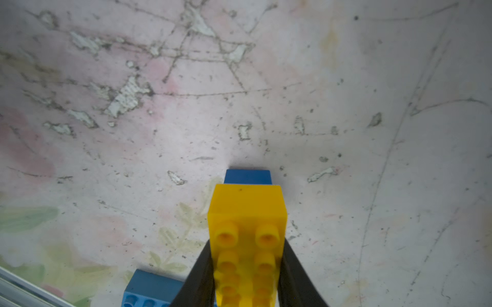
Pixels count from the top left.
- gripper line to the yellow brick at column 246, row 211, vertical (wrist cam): 3.5 centimeters up
